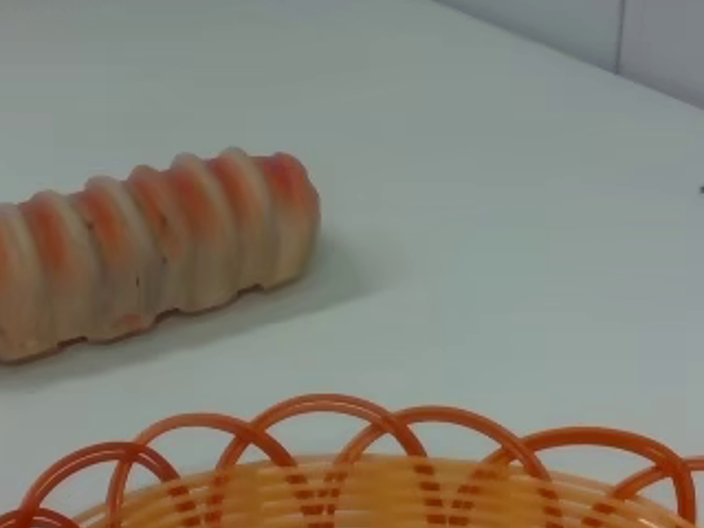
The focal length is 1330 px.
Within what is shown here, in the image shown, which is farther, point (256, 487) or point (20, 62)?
point (20, 62)

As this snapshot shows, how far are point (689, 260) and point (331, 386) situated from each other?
0.474 ft

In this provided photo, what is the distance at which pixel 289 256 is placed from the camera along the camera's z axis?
45.0 cm

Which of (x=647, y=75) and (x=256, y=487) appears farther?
(x=647, y=75)

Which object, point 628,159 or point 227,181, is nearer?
point 227,181

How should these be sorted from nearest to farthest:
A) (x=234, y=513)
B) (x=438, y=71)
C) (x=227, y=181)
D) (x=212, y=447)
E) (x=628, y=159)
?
(x=234, y=513), (x=212, y=447), (x=227, y=181), (x=628, y=159), (x=438, y=71)

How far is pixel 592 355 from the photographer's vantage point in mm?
419

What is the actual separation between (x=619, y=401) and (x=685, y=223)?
4.79 inches

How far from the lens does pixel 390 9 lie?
724mm

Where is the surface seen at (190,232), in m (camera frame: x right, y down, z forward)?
(-0.052, -0.010, 0.430)

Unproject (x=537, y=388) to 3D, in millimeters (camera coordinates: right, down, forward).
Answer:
(56, 37, 404)

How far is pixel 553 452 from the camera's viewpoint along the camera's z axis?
37.5cm

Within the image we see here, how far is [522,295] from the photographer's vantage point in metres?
0.454

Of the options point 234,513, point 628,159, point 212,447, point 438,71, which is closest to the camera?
point 234,513

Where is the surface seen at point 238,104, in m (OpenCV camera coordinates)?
(-0.052, -0.073, 0.611)

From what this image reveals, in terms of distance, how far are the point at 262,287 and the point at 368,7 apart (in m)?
0.313

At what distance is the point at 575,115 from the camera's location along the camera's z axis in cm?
59.0

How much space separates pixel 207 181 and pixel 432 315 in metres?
0.087

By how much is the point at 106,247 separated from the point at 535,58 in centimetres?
30.4

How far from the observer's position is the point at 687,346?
0.424m

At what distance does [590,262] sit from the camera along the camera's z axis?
18.62 inches

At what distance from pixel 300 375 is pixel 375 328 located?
3.6 cm

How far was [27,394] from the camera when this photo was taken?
0.405 meters
